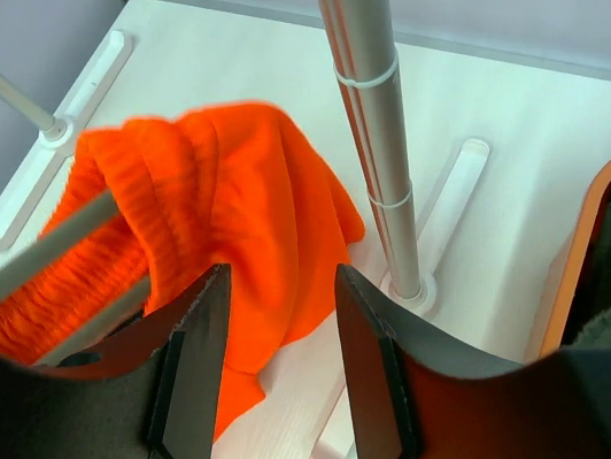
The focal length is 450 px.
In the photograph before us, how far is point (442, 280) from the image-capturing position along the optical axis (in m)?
0.465

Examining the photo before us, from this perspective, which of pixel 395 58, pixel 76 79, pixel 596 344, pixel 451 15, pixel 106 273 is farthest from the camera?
pixel 76 79

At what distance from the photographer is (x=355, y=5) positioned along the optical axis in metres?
0.123

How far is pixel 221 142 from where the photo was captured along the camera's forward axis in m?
0.172

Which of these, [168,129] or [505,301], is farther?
[505,301]

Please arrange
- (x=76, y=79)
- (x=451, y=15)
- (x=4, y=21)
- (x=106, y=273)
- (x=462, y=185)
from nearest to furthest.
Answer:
(x=106, y=273) < (x=462, y=185) < (x=451, y=15) < (x=4, y=21) < (x=76, y=79)

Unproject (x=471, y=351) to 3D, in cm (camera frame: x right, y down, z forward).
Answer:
(2.9, 2.1, 8.0)

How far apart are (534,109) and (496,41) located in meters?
0.104

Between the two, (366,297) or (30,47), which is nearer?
(366,297)

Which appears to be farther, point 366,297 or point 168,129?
point 168,129

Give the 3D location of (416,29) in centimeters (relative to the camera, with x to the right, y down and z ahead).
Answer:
(14.3, -25.8, 57.7)

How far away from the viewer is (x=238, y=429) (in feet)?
1.487

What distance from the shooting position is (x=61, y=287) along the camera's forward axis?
0.216 meters

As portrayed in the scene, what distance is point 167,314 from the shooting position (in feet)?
0.325

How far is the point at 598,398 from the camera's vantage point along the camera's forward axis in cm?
3.3

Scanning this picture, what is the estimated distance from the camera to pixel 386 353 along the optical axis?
0.080 metres

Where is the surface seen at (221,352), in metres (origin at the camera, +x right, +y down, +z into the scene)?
(-0.025, 0.036, 0.131)

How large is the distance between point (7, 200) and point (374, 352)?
0.678 meters

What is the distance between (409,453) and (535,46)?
58.7cm

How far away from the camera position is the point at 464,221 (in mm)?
482

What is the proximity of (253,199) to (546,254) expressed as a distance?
1.226 feet

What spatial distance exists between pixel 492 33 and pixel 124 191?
0.526 meters
